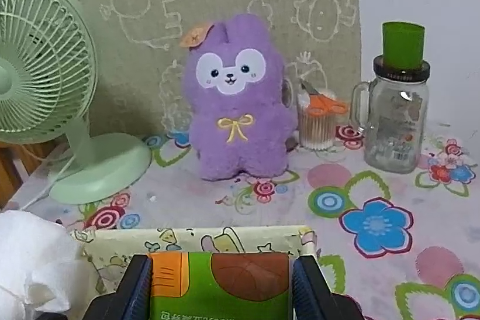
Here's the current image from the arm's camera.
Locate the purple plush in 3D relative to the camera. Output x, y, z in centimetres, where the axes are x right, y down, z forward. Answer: 1.3, -12.3, 44.1
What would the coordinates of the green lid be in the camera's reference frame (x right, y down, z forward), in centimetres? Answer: 20.2, -14.9, 35.0
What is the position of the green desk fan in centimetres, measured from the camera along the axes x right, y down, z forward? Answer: -21.5, -12.4, 31.6
